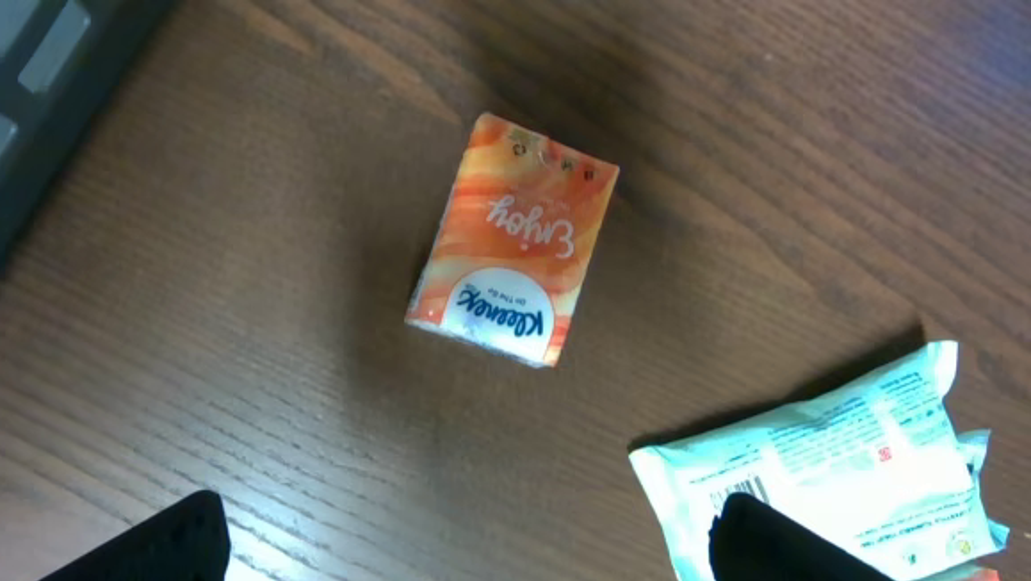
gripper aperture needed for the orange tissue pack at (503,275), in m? 0.05 metres.
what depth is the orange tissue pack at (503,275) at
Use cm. 19 centimetres.
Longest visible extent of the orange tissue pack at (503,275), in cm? 7 centimetres.
